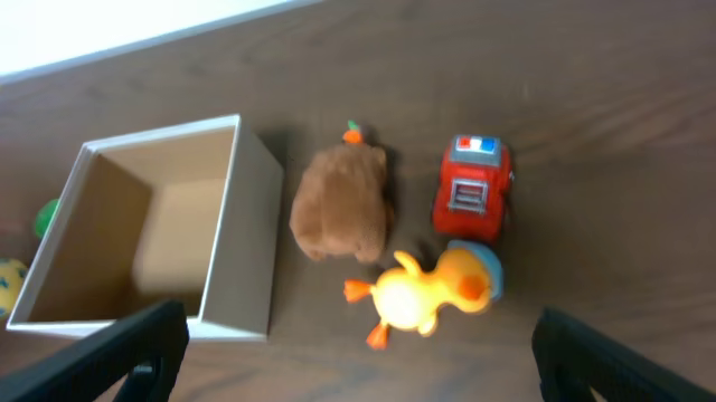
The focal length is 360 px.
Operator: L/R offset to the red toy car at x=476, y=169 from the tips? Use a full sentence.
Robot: Centering the tool tip on the red toy car at x=476, y=169 calls for a sideways translation of 9.5 centimeters right.
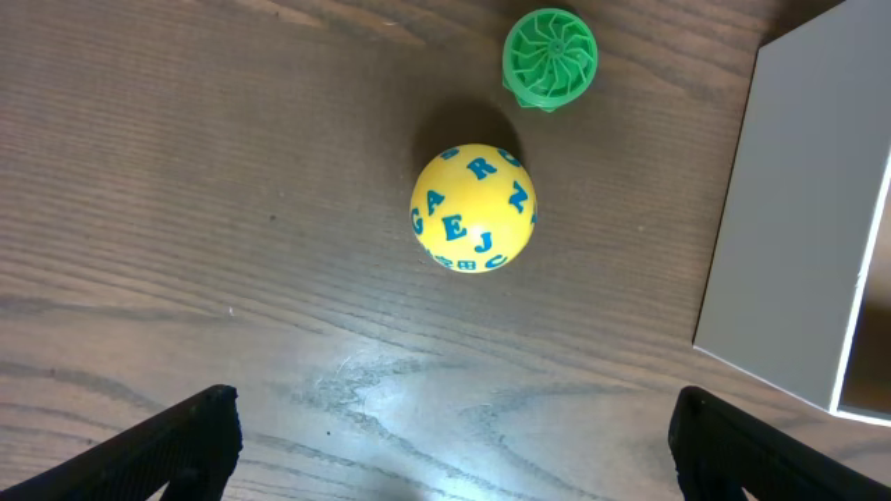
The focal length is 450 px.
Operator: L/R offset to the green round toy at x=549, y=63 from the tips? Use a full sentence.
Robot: Centering the tool tip on the green round toy at x=549, y=63 calls for a sideways translation of 5.4 centimeters right.
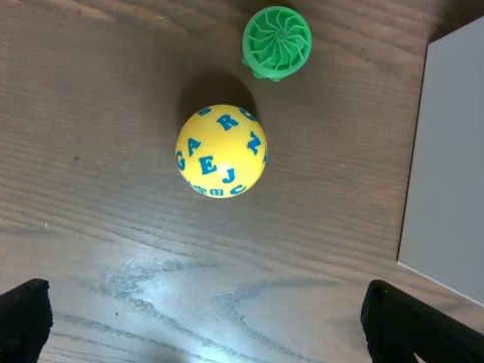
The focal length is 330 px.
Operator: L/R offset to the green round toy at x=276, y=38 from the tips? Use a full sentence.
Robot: Centering the tool tip on the green round toy at x=276, y=38 calls for a sideways translation of 5.6 centimeters right.
